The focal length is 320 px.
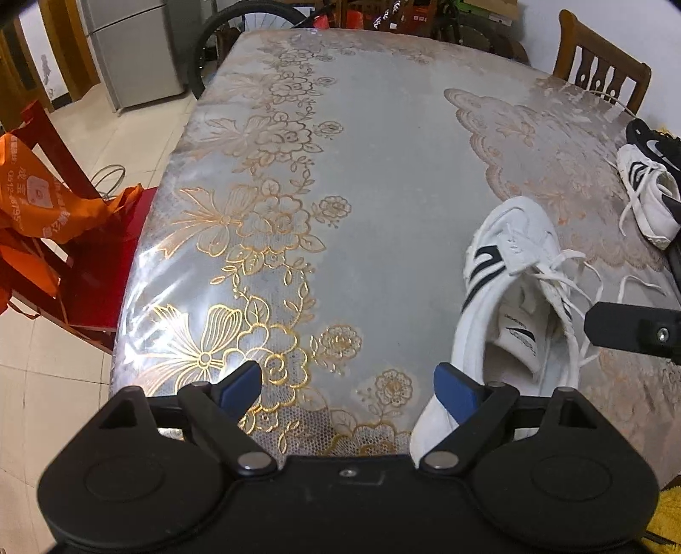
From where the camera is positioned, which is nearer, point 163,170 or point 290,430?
point 290,430

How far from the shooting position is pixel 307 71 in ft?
1.206

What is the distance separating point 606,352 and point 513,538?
0.284 meters

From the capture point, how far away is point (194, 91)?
46.55 inches

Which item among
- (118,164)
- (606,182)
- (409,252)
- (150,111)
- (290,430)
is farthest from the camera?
(150,111)

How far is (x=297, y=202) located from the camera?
0.258 m

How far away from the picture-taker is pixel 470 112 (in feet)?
1.165

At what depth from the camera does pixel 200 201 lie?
25.1cm

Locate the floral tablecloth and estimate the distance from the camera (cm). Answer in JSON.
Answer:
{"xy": [383, 179], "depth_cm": 27.8}

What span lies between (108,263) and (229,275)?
603mm

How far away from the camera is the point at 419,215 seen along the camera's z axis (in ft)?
0.860

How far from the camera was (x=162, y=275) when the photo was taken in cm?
21.8

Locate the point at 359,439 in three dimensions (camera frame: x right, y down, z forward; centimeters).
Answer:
(0.7, 9.1, 18.3)

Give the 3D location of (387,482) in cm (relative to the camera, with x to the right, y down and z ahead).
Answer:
(0.8, 3.7, 5.4)

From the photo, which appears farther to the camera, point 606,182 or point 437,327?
point 606,182

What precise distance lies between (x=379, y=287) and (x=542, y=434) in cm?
17.4

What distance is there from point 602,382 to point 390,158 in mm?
294

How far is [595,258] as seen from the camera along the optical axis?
267mm
